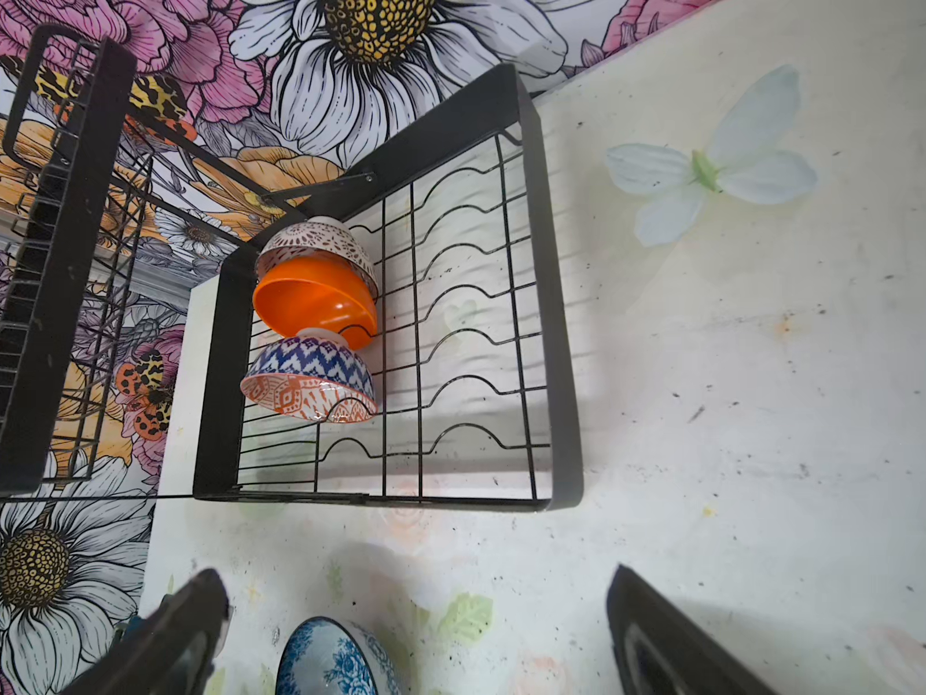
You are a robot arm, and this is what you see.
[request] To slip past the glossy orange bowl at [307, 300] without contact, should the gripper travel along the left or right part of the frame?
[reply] right
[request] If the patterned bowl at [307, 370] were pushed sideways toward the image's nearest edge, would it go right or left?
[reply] left
